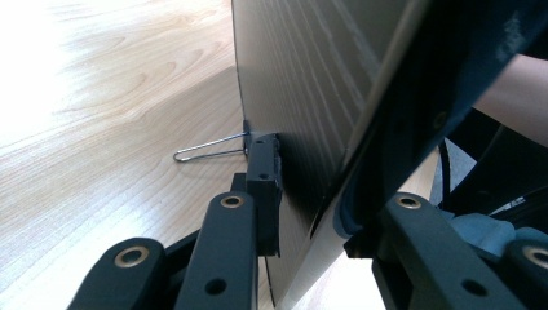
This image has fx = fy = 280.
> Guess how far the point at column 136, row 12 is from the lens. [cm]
I'd say 36.8 cm.
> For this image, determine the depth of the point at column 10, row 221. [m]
About 0.190 m from the camera.
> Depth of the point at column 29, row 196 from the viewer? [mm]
About 202 mm.
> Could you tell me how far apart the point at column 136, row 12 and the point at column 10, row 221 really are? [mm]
Just about 294 mm.
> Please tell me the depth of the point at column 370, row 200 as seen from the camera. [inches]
Roughly 2.5 in.
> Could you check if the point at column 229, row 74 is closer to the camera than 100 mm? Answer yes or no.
no
